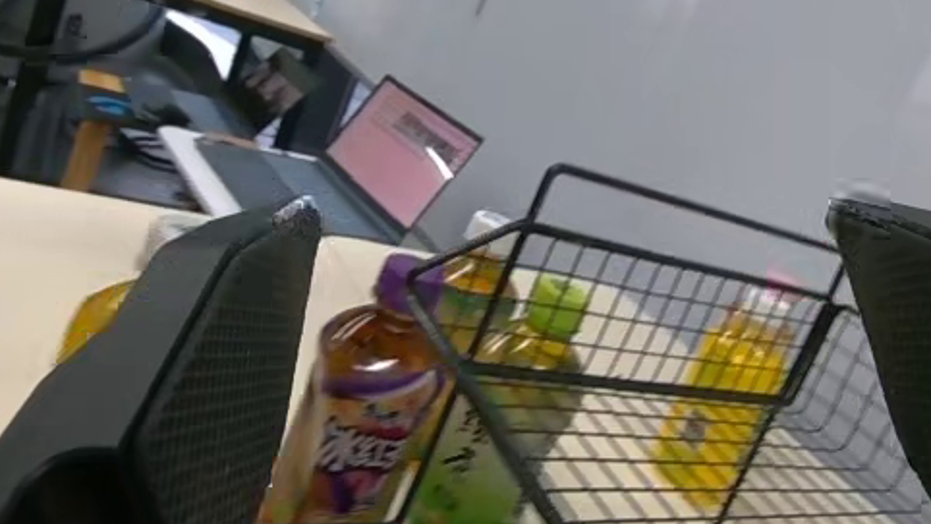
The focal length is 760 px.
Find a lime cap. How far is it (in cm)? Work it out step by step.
Pixel: (555, 302)
Edges: (548, 336), (565, 278)
Size in the image = sqrt((565 - 548)^2 + (336 - 278)^2) = 60 px
Physical size: about 2.9 cm
Distance = focal length * physical size / size in the image = 760 * 2.9 / 60 = 36.7 cm
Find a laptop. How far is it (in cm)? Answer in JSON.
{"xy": [362, 196], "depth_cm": 125.0}
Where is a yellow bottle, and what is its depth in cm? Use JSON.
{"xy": [702, 447], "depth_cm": 52.2}
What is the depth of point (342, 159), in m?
1.332
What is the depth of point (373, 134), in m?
1.322
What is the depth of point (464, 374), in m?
0.211
